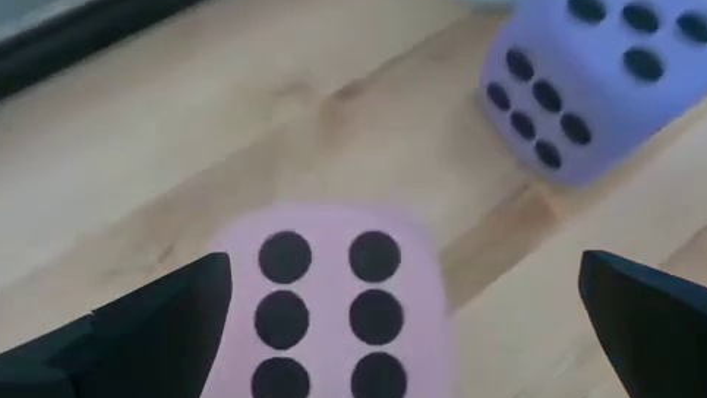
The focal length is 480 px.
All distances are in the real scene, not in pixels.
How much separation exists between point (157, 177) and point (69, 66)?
0.085 m

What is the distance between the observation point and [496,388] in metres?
0.219

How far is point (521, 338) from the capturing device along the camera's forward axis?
0.741ft

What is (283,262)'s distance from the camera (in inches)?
6.02

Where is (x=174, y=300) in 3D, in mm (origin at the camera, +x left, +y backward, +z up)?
(30, -81, -17)

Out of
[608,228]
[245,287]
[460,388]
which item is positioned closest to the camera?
[245,287]

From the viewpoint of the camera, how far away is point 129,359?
6.9 cm

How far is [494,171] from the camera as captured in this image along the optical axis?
252 mm

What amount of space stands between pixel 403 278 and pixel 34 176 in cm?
20.3

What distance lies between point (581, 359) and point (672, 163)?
123mm

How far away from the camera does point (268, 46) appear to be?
0.891 ft

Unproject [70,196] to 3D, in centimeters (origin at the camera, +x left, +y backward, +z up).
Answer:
(14.1, -24.1, 0.1)

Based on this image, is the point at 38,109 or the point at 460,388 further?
the point at 38,109

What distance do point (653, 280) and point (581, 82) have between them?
0.123m

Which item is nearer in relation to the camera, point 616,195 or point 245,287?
point 245,287

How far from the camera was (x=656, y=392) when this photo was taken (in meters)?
0.083

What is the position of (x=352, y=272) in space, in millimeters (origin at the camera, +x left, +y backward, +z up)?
(0, -152, -23)

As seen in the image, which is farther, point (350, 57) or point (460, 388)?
point (350, 57)

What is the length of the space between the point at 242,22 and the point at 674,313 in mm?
262

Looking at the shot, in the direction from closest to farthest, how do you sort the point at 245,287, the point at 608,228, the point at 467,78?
the point at 245,287, the point at 608,228, the point at 467,78

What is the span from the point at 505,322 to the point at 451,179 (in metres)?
0.076

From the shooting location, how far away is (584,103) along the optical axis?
189 mm

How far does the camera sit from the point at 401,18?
0.281 m
